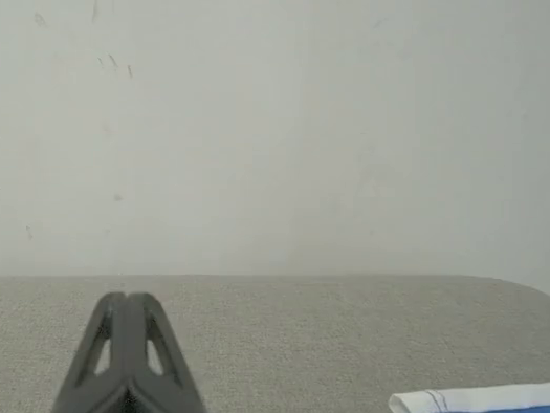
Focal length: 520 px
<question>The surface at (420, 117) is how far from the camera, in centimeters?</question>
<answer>64.9 centimeters.</answer>
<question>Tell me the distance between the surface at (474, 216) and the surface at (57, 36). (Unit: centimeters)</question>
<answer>53.7 centimeters.</answer>
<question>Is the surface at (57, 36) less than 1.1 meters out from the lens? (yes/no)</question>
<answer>Yes.</answer>
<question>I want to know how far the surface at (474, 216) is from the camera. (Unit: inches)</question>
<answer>27.8 inches.</answer>
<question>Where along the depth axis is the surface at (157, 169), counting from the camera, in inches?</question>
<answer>24.6 inches.</answer>
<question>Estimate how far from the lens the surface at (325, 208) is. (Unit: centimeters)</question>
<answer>67.6 centimeters.</answer>
